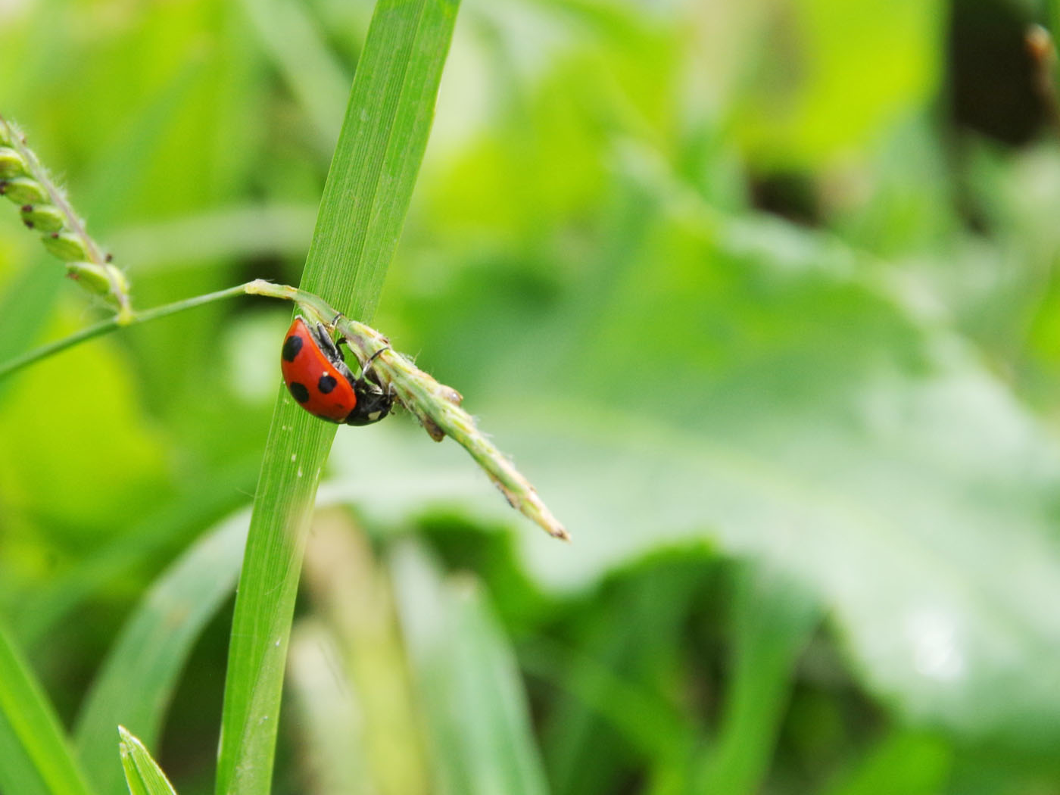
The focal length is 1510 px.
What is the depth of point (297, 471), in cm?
8.0
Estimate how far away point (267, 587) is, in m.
0.080
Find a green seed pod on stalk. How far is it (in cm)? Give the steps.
Location: (422, 400)
Endpoints: (254, 280), (567, 531)
Span in the image = sqrt((567 - 254)**2 + (531 - 280)**2) = 401 px
Physical span ~ 2.0 cm
Distance = focal length * physical span / span in the image = 1510 * 2.0 / 401 = 7.5 cm
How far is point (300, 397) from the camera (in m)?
0.083
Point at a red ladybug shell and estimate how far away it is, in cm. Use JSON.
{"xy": [316, 373], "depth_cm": 8.3}
